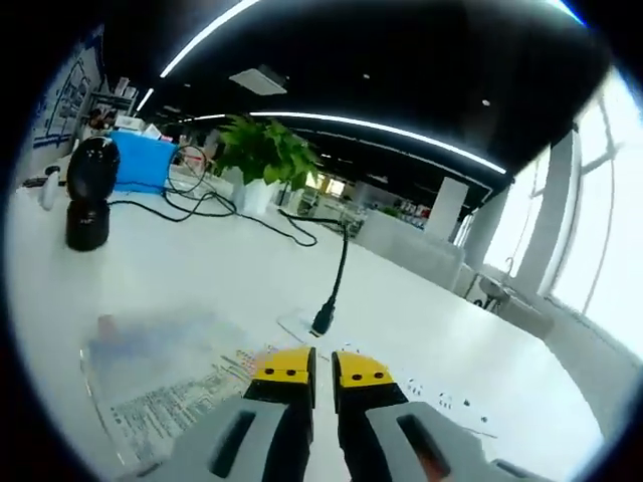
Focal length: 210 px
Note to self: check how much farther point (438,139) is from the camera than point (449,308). 102.6 inches
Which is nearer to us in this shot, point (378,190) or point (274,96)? point (274,96)
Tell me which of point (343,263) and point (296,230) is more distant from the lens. point (296,230)
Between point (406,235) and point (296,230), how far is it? 17.6 inches
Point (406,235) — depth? 33.0 inches
